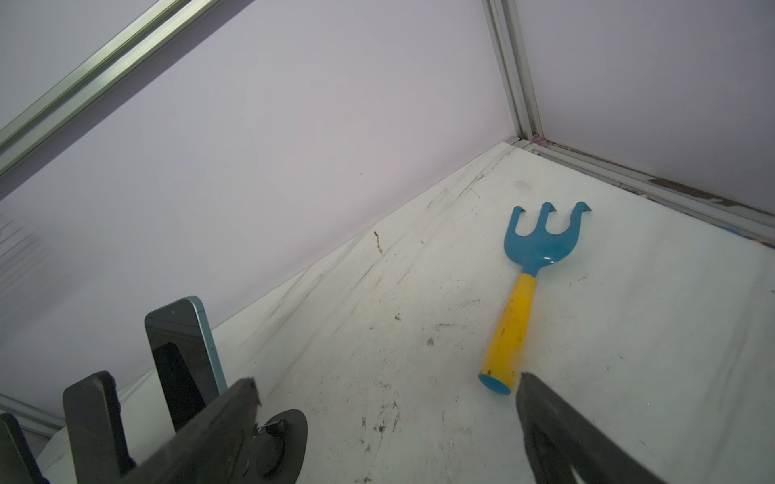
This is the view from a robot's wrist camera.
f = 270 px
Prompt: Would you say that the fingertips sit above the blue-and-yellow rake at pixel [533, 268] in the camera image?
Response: No.

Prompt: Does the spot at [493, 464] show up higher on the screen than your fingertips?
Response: No.

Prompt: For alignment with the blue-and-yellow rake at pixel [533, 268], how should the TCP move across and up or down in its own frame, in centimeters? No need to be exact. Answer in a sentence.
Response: The sideways and vertical offset from the gripper's axis to the blue-and-yellow rake at pixel [533, 268] is 14 centimetres to the right and 6 centimetres down.

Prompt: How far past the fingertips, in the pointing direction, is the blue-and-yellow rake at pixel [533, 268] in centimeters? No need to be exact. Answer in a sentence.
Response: It's 16 centimetres.

